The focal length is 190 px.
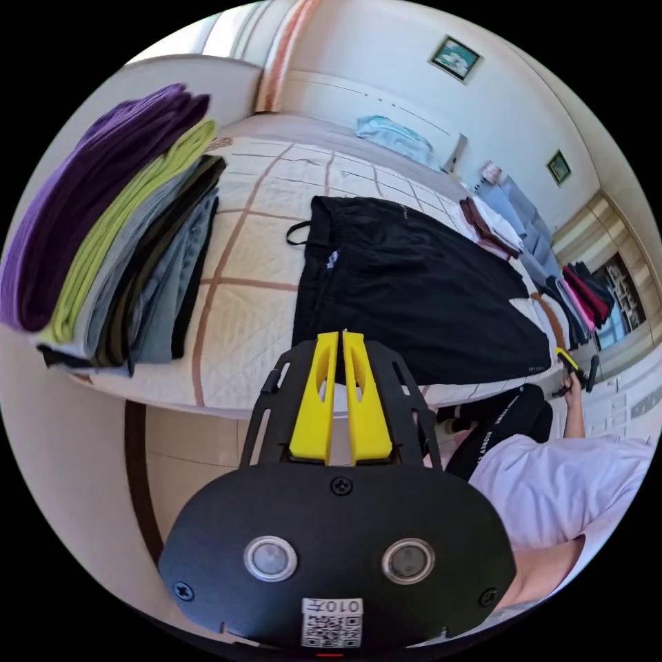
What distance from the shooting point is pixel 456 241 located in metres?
0.512

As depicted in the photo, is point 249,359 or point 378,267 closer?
point 249,359

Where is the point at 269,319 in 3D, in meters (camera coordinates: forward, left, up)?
(0.248, 0.086, 0.024)

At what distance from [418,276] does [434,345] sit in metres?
0.143

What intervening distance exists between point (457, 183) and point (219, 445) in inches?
100.50

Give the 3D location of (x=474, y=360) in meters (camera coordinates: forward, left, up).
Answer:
(0.342, -0.293, -0.048)

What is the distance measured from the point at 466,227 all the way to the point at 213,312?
0.884 meters

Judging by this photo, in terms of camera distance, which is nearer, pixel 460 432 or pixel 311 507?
pixel 311 507

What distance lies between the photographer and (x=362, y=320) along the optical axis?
0.938ft

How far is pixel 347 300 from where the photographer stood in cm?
28.9

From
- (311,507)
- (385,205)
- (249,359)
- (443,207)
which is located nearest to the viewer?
(311,507)

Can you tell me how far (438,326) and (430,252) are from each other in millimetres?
209

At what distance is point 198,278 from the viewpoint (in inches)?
9.31

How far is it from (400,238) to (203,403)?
0.497 metres

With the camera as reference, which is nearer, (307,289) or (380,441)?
(380,441)

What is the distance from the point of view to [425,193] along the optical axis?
0.679 meters

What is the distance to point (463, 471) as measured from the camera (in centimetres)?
36.0

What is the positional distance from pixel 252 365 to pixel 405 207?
567mm

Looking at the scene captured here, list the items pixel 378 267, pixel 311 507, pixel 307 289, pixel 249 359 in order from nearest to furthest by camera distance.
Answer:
pixel 311 507
pixel 249 359
pixel 307 289
pixel 378 267

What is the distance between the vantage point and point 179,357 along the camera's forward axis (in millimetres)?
196

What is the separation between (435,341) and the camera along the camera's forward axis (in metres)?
0.317

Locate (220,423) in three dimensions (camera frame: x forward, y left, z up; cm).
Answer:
(63.5, 44.5, -33.6)

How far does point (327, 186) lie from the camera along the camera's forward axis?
0.438 metres
